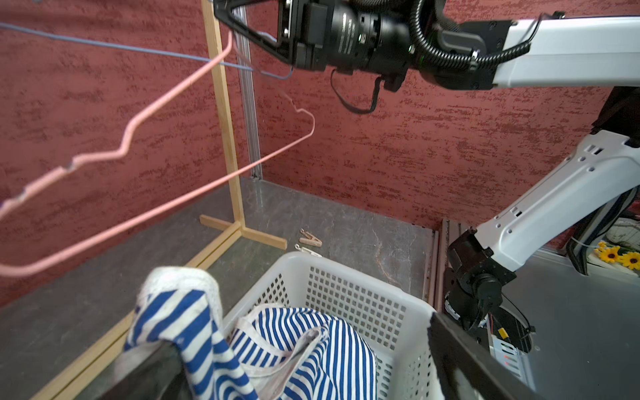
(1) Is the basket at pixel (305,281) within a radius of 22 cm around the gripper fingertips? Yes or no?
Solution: No
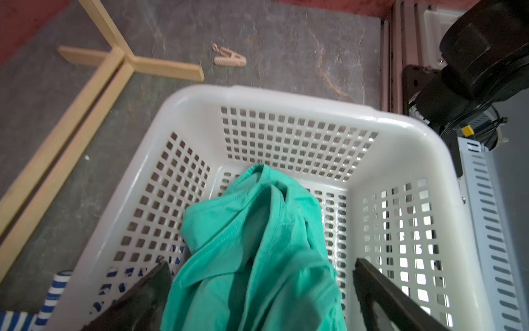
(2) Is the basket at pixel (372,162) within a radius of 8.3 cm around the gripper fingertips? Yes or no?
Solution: No
